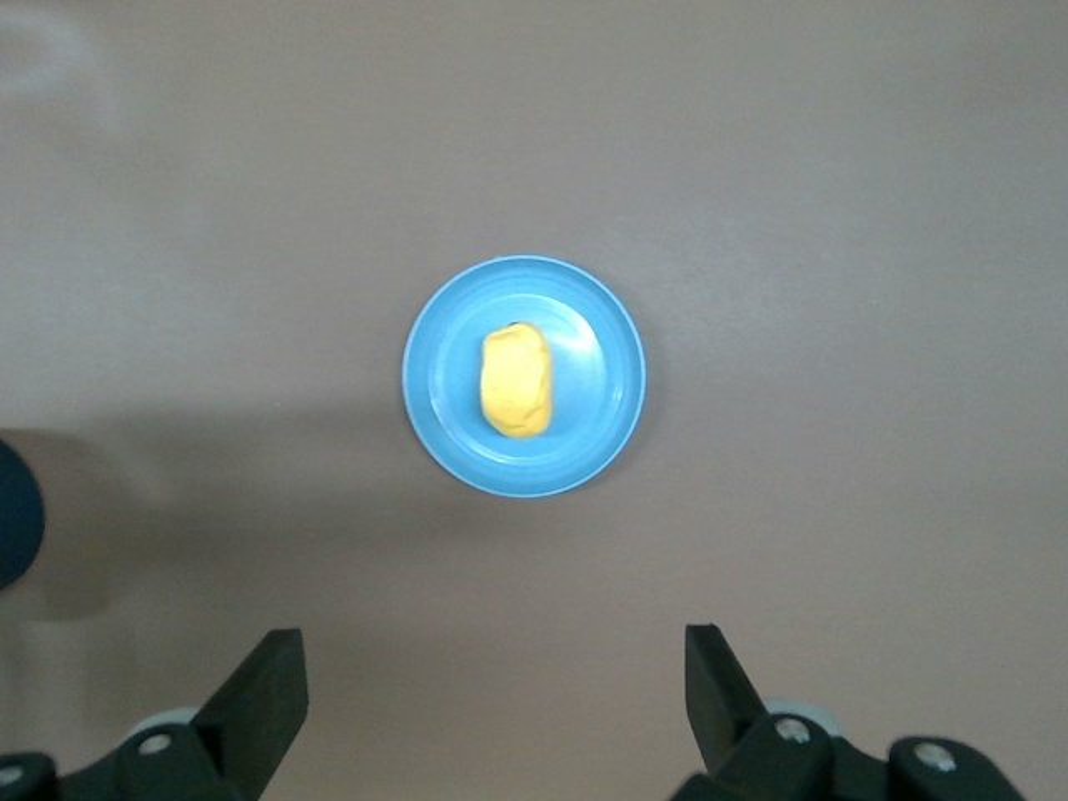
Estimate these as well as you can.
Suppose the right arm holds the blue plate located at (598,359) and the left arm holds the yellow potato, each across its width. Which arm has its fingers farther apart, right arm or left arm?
Right arm
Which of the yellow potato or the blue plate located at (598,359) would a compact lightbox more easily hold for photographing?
The yellow potato
